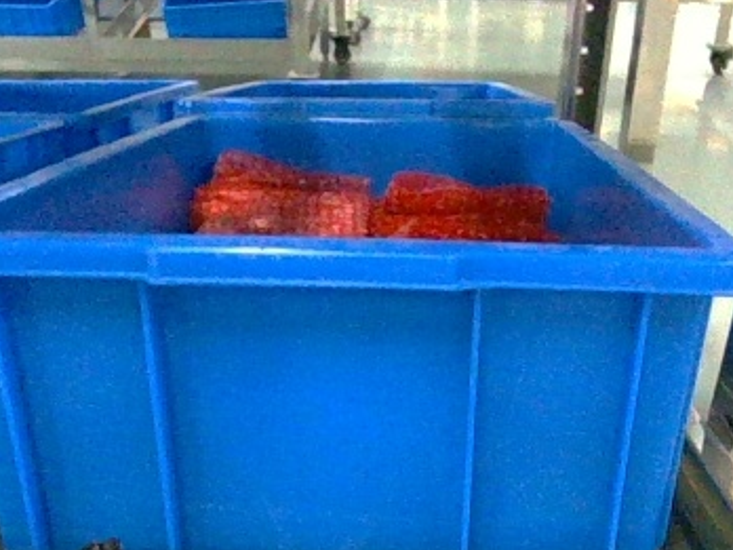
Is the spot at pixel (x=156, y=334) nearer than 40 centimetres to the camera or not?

yes

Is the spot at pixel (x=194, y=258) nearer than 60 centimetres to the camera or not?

yes

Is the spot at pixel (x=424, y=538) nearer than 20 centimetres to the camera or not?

no

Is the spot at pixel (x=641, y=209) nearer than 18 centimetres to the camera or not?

no

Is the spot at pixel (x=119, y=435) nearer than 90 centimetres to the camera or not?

yes

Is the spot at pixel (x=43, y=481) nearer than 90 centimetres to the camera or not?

yes

